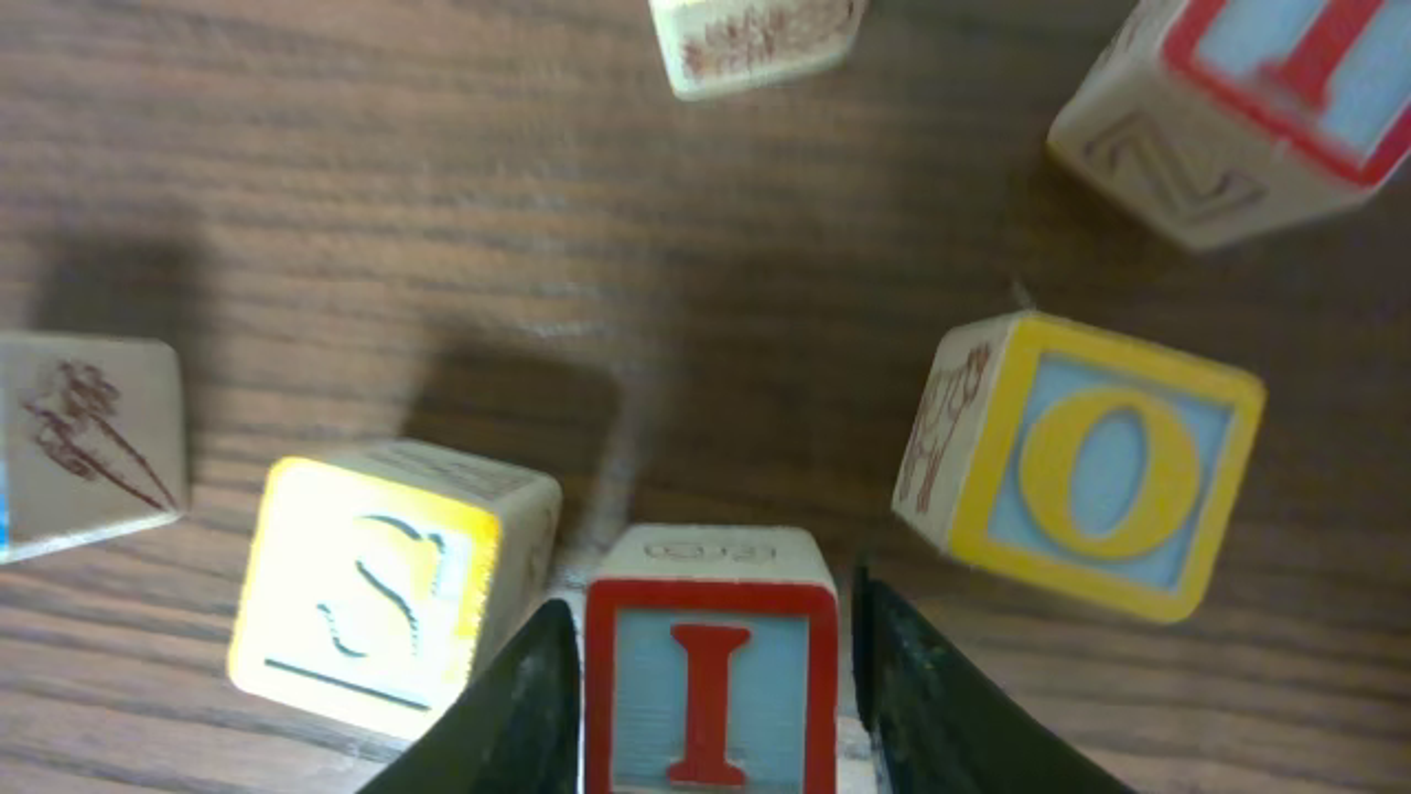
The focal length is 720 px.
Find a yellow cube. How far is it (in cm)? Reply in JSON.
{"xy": [1081, 444], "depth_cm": 8.1}
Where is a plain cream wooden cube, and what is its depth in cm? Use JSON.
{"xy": [91, 387], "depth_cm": 10.3}
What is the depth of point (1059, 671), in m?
0.111
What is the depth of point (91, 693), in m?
0.121
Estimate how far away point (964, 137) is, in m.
0.111
